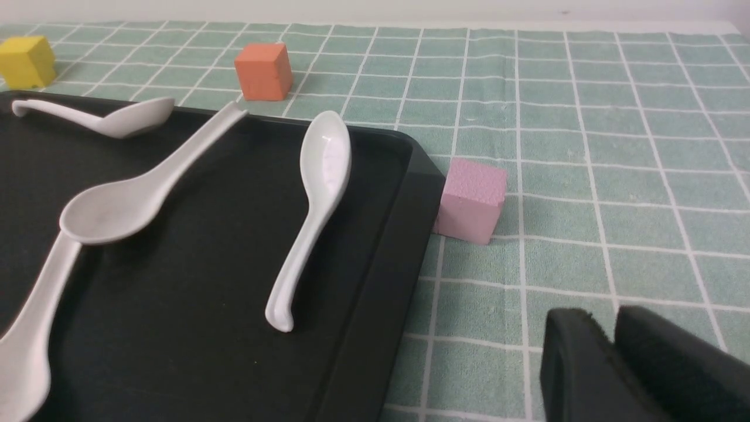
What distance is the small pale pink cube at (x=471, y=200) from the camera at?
28.9 centimeters
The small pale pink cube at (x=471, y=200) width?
3.3 centimeters
